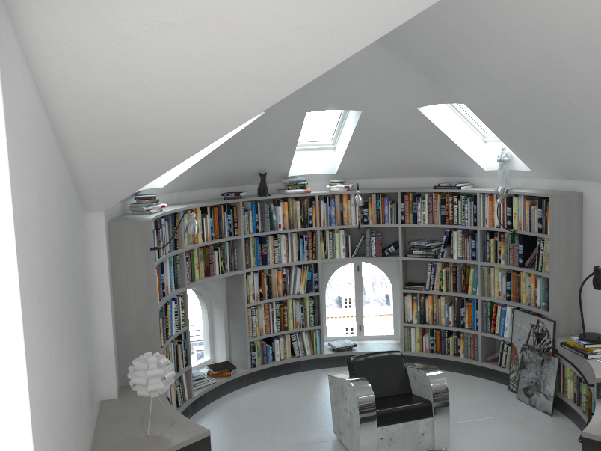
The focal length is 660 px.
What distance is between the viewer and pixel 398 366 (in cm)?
596

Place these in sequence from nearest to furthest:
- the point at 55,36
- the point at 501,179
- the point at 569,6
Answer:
the point at 55,36 < the point at 569,6 < the point at 501,179

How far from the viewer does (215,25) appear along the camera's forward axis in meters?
2.88

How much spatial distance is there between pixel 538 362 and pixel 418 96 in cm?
280

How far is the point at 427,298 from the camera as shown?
754cm

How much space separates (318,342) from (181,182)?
8.30ft

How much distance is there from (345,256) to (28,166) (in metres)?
5.20

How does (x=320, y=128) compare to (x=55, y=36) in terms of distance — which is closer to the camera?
(x=55, y=36)

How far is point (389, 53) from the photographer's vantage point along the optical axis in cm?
572

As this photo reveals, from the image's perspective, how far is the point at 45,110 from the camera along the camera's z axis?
11.1 feet

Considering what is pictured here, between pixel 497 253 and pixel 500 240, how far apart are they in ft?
0.49

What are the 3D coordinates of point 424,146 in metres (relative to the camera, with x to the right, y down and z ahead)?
(1.33, -0.85, 7.04)

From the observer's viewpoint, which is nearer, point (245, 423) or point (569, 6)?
point (569, 6)

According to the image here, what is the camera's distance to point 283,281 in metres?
7.51

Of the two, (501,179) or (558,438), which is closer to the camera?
(558,438)

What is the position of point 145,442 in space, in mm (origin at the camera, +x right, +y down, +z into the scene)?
(-1030, 1440, 4445)

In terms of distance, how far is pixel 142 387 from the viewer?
4558 millimetres

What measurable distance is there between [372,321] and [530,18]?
30614 millimetres

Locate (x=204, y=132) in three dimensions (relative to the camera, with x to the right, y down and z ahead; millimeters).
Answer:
(-567, -552, 3909)

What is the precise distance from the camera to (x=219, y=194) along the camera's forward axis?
730 cm

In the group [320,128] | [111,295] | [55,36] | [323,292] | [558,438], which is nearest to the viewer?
[55,36]

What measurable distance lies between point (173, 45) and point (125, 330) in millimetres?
3108

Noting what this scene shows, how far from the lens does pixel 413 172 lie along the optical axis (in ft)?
25.0
